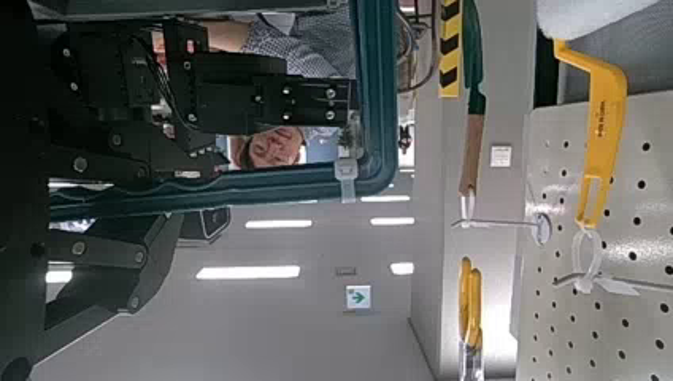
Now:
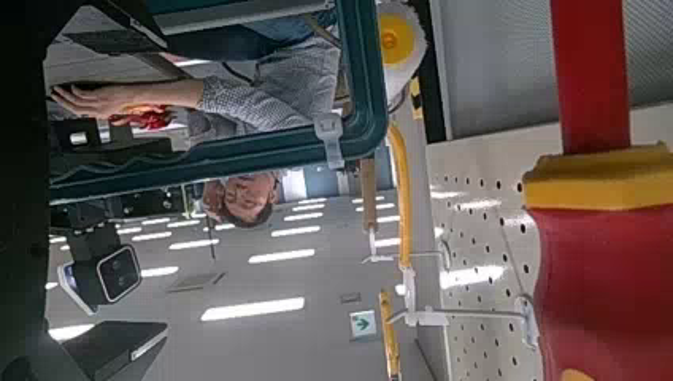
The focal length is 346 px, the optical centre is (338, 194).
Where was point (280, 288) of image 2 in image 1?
[276, 254]
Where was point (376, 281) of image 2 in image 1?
[375, 257]
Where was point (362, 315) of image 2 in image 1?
[359, 289]
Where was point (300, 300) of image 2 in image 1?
[296, 269]
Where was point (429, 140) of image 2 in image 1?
[537, 103]
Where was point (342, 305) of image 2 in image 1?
[336, 278]
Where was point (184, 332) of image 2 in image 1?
[179, 287]
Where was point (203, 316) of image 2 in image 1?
[198, 274]
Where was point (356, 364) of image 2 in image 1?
[347, 335]
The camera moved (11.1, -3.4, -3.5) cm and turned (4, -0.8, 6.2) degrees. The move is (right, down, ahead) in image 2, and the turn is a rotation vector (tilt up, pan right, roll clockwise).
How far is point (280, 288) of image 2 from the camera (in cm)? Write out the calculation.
Match in image 1: (276, 254)
Lens distortion: small
With the camera's turn undone = (276, 254) rotated by (-4, 0.8, -6.2) degrees = (288, 285)
Parallax in x = 288 - 280 = 8 px, too small to triangulate
Estimated depth ≈ 424.7 cm
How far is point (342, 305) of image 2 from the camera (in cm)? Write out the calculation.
Match in image 1: (336, 278)
Lens distortion: small
With the camera's turn undone = (336, 278) rotated by (-4, 0.8, -6.2) degrees = (351, 303)
Parallax in x = 351 - 342 = 9 px, too small to triangulate
Estimated depth ≈ 373.9 cm
